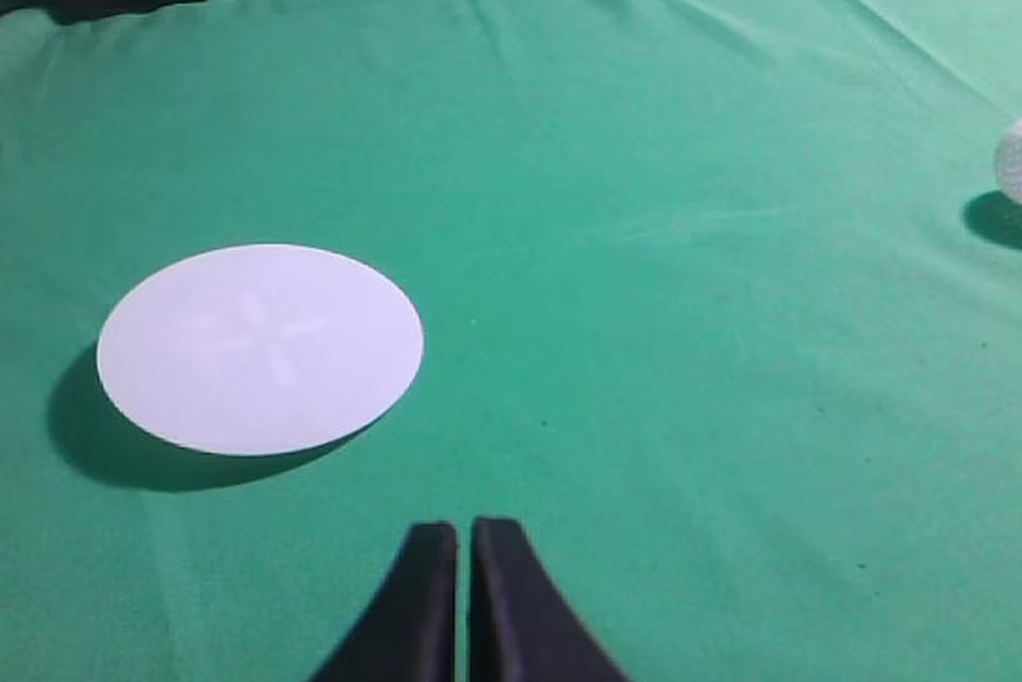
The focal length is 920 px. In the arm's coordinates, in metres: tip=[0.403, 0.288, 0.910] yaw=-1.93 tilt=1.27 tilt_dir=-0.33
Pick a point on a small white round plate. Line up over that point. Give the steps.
Small white round plate: at (252, 350)
Spot straight below the gripper: below the image
Error right in the image: about -0.086 m
Error up in the image: about 0.189 m
Image right, in the arm's axes = (cos(yaw), sin(yaw)) = (cos(-1.93), sin(-1.93)) = (-0.352, -0.936)
Image up, in the arm's axes = (-sin(yaw), cos(yaw)) = (0.936, -0.352)
Move = error right * image right + error up * image up = -0.086 * (-0.352, -0.936) + 0.189 * (0.936, -0.352) = (0.207, 0.014) m
Target = tip + move = (0.403, 0.288) + (0.207, 0.014) = (0.610, 0.302) m
Length of the move = sqrt(0.207^2 + 0.014^2) = 0.207 m
Lined up before the move (within 0.02 m)? 0.207 >= 0.02, so no
